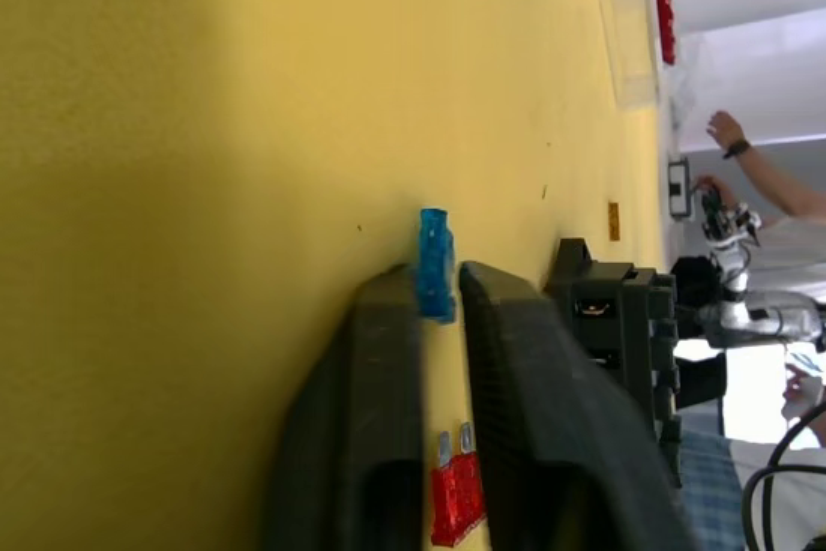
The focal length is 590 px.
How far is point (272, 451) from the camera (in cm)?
7.2
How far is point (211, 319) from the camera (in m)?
0.07
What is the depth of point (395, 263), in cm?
10.1
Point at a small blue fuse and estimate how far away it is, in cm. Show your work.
Position in the image: (436, 266)
Edge pixels: (436, 209), (436, 320)
Size in pixels = 320 - 209 = 111 px
Real size ≈ 2.0 cm
Depth = focal length * real size / size in pixels = 590 * 2.0 / 111 = 10.6 cm
